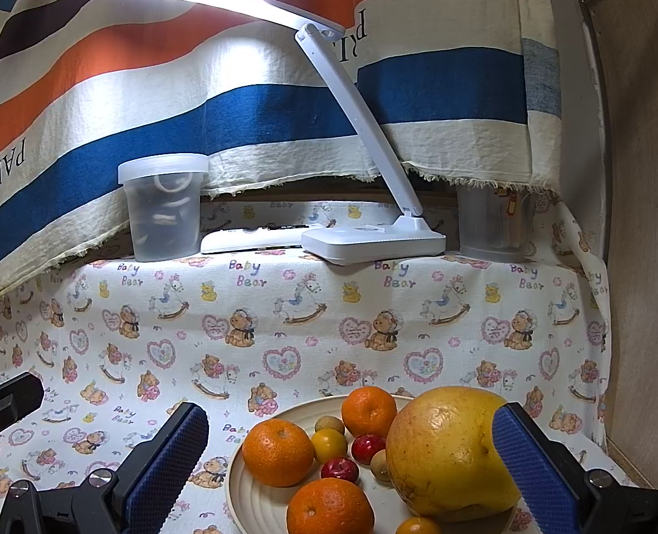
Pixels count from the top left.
how far away is the white desk lamp at <374, 241> from the camera in this shot
In centimetres, please. No need to be exact. roughly 29 cm
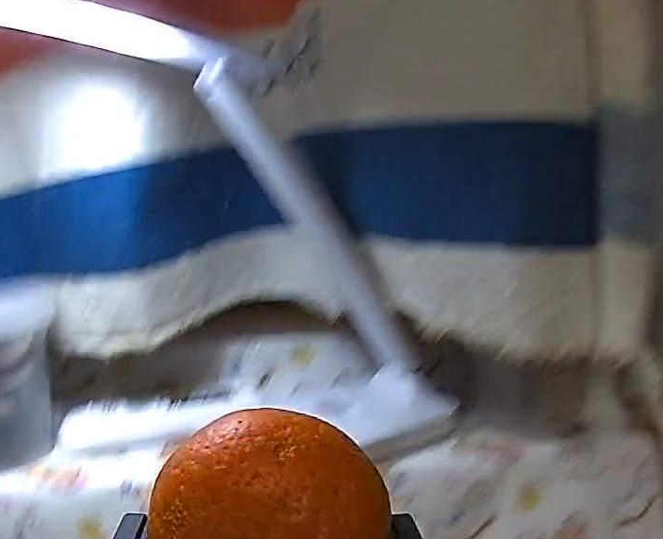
how far away is point <499, 307> from the camera in this shot
In centimetres, please. No need to be exact. roughly 28 cm
